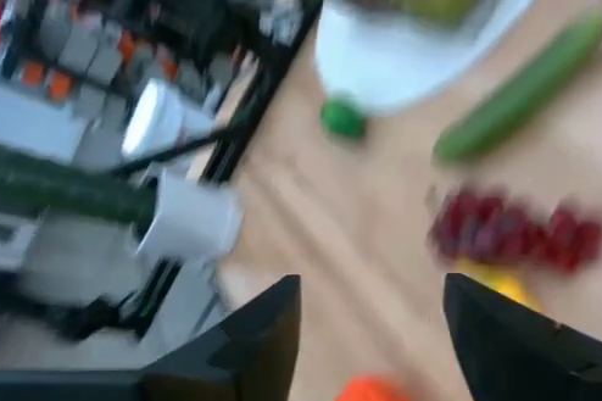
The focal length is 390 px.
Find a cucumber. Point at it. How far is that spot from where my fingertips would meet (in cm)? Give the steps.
Where the fingertips would meet: pixel (372, 289), depth ≈ 10.9 cm
Cucumber: pixel (507, 109), depth ≈ 32.5 cm
Forward = object depth − fingertip depth = 32.5 − 10.9 = 21.6 cm
Right of the fingertips ≈ 13.3 cm
Down from the fingertips ≈ -11.2 cm
Total distance = √(forward² + right² + down²) = √(21.6² + 13.3² + (-11.2)²) = 27.7 cm
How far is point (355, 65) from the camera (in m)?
0.531
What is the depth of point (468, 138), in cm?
34.4
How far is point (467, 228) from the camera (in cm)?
31.1
